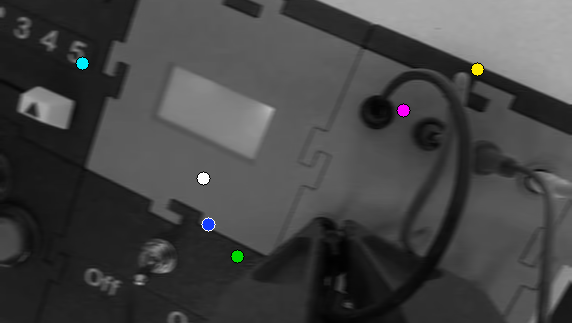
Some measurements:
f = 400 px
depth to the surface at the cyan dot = 18.9cm
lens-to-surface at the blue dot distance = 18.5cm
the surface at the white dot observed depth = 18.4cm
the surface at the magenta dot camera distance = 16.1cm
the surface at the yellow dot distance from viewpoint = 15.4cm
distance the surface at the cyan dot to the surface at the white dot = 7.8cm
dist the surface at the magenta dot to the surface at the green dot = 9.8cm
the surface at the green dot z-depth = 18.4cm
